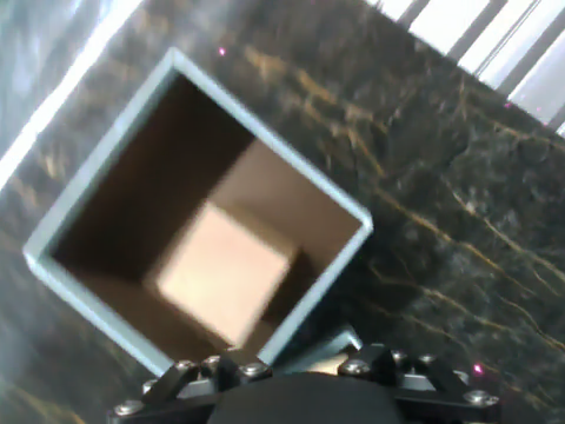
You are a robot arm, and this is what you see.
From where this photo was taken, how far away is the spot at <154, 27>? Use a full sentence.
Measured from the camera, the spot at <154, 27> is 37.6 centimetres away.
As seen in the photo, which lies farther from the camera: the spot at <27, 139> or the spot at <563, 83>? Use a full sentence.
Looking at the spot at <27, 139> and the spot at <563, 83>, the one further back is the spot at <27, 139>.
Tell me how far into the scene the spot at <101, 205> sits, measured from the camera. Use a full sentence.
The spot at <101, 205> appears at a camera distance of 35.0 centimetres.
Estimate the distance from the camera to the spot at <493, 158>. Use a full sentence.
Measured from the camera, the spot at <493, 158> is 34.8 centimetres away.
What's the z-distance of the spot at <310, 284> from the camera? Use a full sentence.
In this image, the depth of the spot at <310, 284> is roughly 37.1 centimetres.
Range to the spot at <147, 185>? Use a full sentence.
The distance from the camera to the spot at <147, 185> is 38.0 centimetres.
